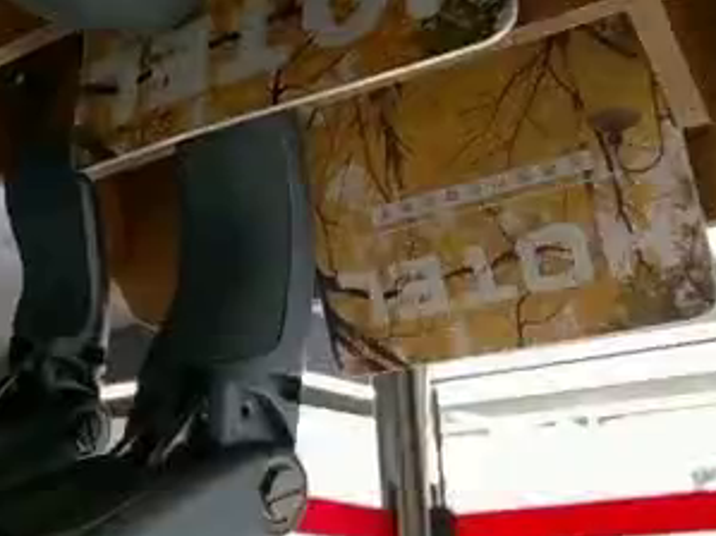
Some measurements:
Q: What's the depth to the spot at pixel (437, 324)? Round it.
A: 0.13 m
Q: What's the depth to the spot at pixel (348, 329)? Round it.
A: 0.14 m
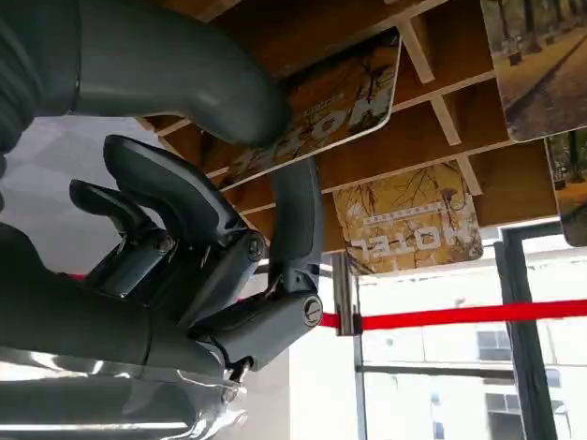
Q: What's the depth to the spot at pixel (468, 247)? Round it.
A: 0.13 m
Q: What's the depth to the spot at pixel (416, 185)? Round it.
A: 0.13 m
